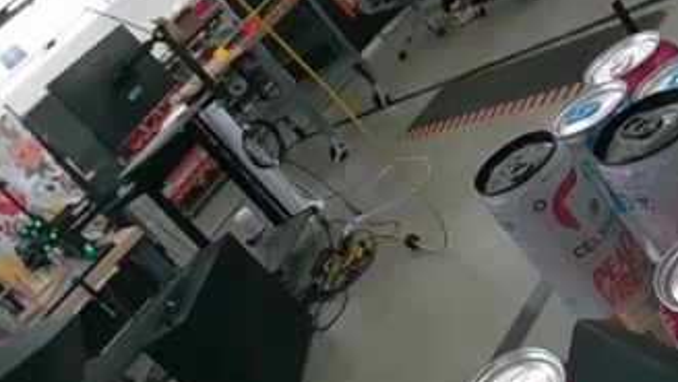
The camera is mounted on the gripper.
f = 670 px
The camera sees pixel column 435, row 114 at a depth of 3.80 m.
The camera sees pixel column 486, row 199 at a depth of 0.40 m.
The camera sees pixel column 606, row 81 at a depth of 0.46 m.
The camera sees pixel column 226, row 160 at a depth of 3.53 m.
The camera sees pixel column 412, row 151 at a depth of 3.63 m.
